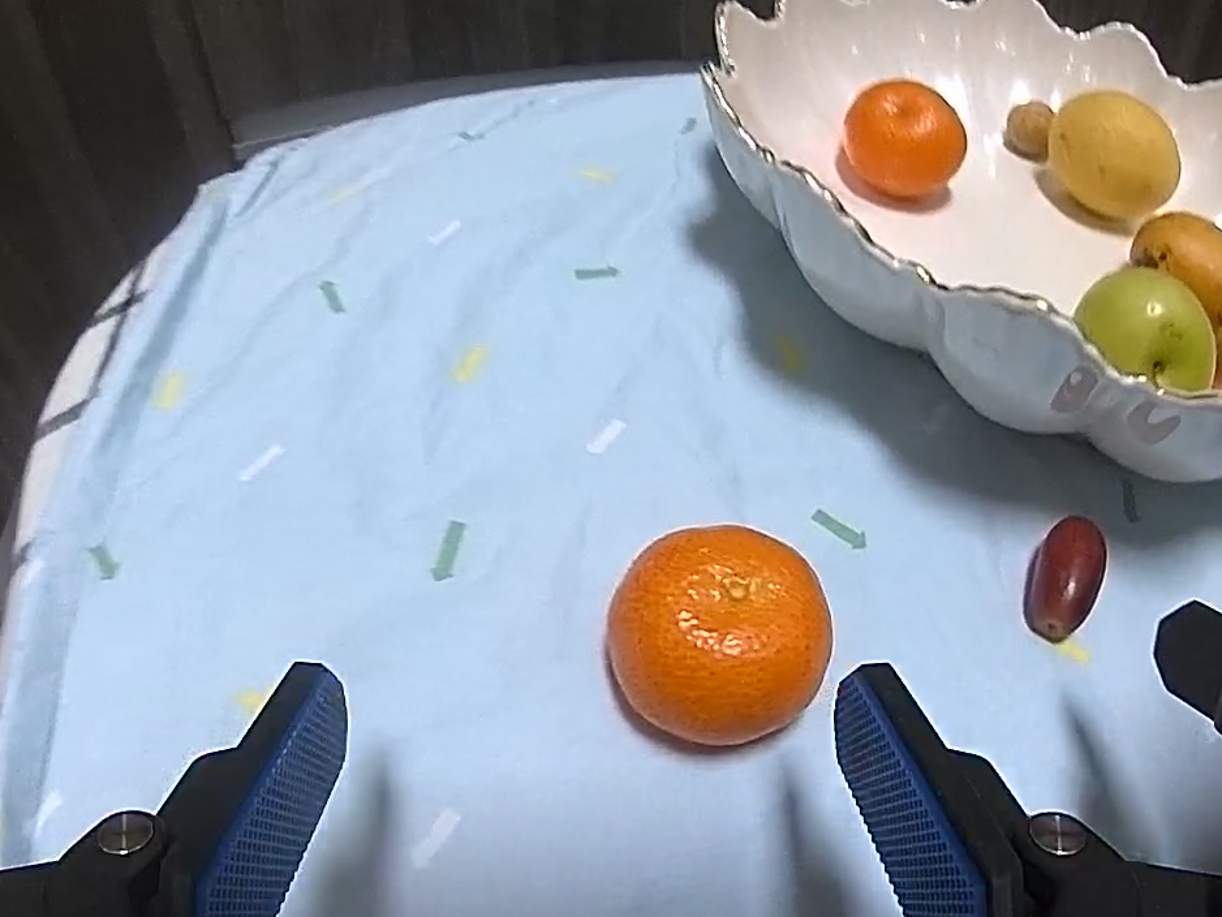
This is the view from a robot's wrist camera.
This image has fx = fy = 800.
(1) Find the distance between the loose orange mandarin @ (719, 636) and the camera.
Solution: ~14.4 centimetres
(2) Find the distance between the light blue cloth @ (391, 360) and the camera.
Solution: ~23.5 centimetres
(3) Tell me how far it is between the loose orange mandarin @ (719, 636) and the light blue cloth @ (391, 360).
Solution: ~13.9 centimetres
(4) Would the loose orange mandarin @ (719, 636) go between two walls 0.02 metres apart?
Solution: no
